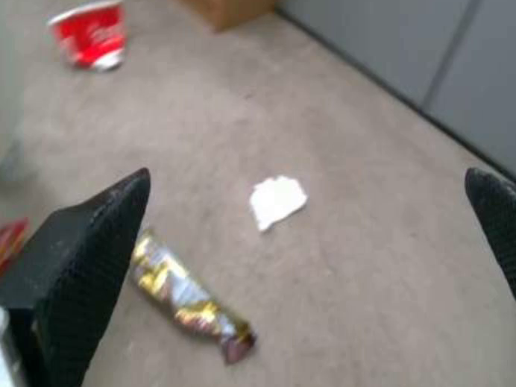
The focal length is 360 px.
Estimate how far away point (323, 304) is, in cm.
54.0
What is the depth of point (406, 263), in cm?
66.4
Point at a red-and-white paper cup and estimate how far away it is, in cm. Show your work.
Pixel: (89, 31)
Endpoints: (59, 42), (125, 32)
Size in pixels = sqrt((125 - 59)^2 + (42 - 32)^2) = 67 px
Actual size ≈ 13.6 cm
Distance from the camera = focal length * actual size / size in pixels = 360 * 13.6 / 67 = 73.1 cm
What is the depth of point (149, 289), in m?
0.445
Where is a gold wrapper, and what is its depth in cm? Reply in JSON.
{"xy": [159, 272], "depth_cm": 45.7}
